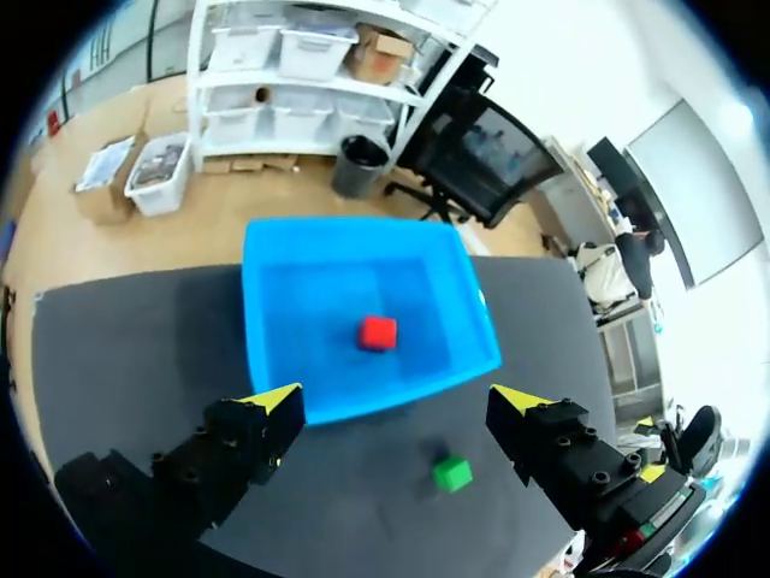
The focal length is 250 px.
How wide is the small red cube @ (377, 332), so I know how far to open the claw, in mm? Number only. 37
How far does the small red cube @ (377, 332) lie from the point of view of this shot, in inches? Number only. 9.5
